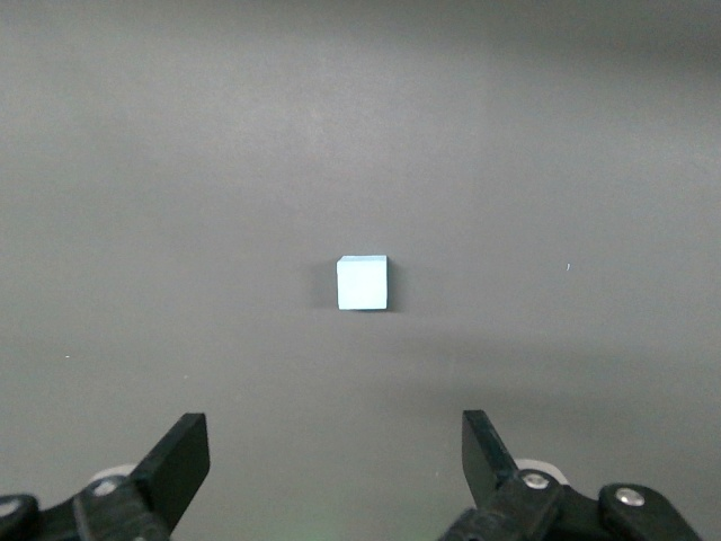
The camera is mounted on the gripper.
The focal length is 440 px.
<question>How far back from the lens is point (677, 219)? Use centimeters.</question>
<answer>It's roughly 54.2 centimeters from the lens.</answer>
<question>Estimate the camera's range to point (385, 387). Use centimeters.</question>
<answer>About 60.8 centimeters.</answer>
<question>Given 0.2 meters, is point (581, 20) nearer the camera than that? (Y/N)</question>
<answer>N</answer>
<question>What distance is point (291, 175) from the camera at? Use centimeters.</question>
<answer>Its depth is about 58.4 centimeters.</answer>
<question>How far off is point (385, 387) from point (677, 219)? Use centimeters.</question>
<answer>Just about 43.2 centimeters.</answer>
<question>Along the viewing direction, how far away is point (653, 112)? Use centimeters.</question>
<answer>It's 52.9 centimeters away.</answer>
